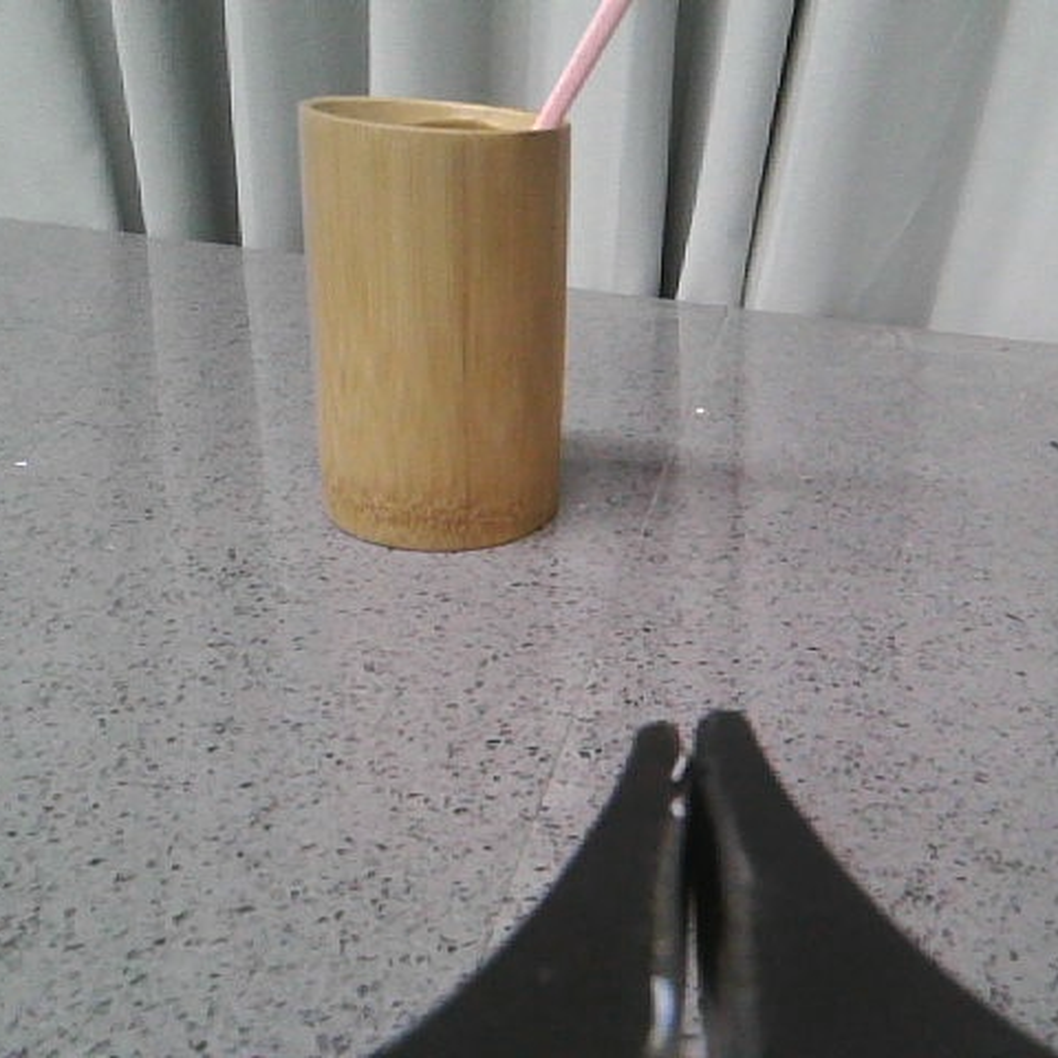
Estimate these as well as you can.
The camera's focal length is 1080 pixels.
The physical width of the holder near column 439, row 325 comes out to 7 cm.
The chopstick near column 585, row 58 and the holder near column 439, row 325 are 9 cm apart.
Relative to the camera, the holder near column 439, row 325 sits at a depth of 31 cm.
